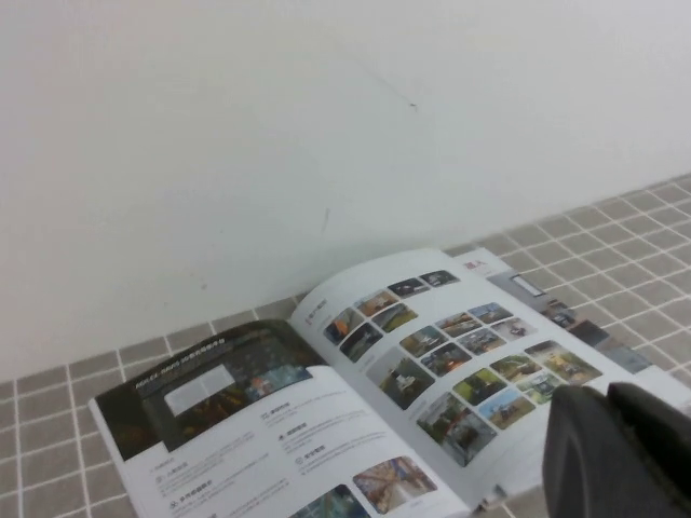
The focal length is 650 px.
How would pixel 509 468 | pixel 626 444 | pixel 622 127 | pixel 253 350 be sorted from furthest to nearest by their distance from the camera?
pixel 622 127, pixel 253 350, pixel 509 468, pixel 626 444

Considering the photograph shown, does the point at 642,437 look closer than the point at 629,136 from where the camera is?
Yes

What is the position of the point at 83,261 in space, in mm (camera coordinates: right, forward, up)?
(-240, 613, 5)

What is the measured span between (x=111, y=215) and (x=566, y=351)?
43.9cm

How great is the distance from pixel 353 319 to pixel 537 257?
10.74 inches

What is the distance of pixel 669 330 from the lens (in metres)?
0.670

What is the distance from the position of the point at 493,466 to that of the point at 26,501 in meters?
0.375

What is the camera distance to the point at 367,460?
529mm

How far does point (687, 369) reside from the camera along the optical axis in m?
0.621

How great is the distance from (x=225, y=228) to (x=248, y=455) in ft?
0.765

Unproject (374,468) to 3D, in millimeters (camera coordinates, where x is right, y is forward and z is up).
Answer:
(26, 521, -161)

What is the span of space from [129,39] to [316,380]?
1.098ft

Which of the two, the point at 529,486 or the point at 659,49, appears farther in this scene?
the point at 659,49

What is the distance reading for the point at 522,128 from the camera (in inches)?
30.32

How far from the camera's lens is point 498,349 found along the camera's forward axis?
608mm

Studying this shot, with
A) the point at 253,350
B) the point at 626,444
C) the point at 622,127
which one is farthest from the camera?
the point at 622,127

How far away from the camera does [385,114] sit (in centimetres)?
67.4

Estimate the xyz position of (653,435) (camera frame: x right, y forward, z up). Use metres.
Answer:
(0.043, 0.090, -0.023)

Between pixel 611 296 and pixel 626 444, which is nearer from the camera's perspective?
pixel 626 444

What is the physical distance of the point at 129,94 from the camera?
0.547m

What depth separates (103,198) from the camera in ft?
1.926

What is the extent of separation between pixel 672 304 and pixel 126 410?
1.869 feet

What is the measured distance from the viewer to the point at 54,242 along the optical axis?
58.9 cm
